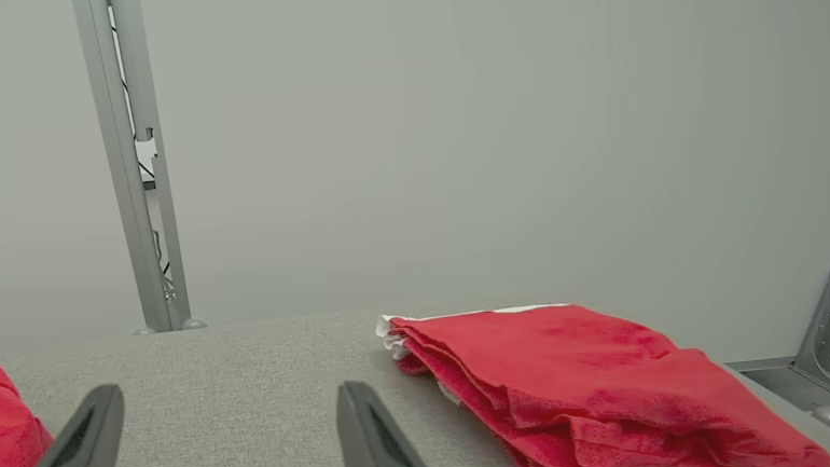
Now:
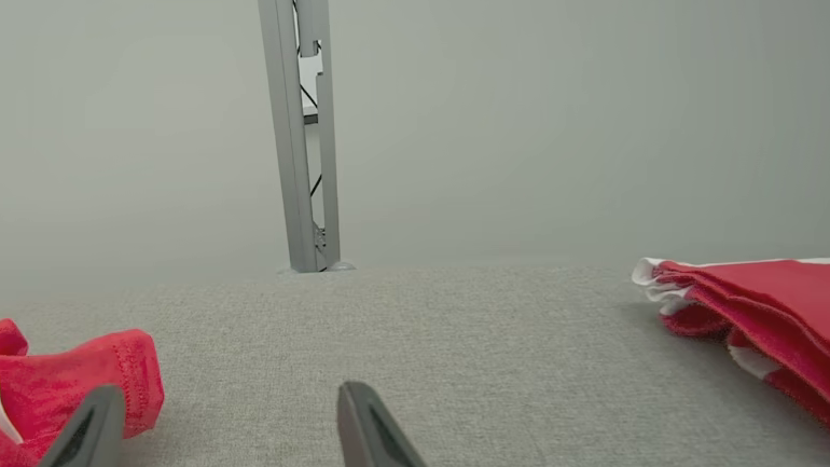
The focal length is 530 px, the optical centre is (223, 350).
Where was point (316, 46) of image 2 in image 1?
[149, 132]
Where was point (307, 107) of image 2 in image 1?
[145, 175]
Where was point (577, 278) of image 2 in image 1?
[348, 330]
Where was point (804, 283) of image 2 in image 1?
[484, 329]
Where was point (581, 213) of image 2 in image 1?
[385, 268]
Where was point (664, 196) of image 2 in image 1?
[448, 253]
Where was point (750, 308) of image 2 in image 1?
[436, 353]
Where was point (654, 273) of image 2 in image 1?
[387, 327]
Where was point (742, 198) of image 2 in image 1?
[507, 252]
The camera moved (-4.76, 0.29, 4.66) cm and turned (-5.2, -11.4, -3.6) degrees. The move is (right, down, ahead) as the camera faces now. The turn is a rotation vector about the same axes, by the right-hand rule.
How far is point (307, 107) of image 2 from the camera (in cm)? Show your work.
In image 1: (145, 175)
Lens distortion: small
Corrected for the turn = (145, 175) rotated by (5.2, 11.4, 3.6) degrees = (263, 120)
Shift in x = 263 - 307 = -44 px
Pixels from centre = 263 - 223 = 40 px
Depth = (focal length × move right - pixels from centre × move ahead) / shift = (530 × (-4.76) - 40 × 4.66) / (-44) = (-2522.8 - 186.4) / (-44) = -2709.2 / (-44) = 61.6 cm
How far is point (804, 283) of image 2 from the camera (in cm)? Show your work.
In image 1: (484, 329)
Lens distortion: too large to triangulate
Estimated depth ≈ 22.5 cm
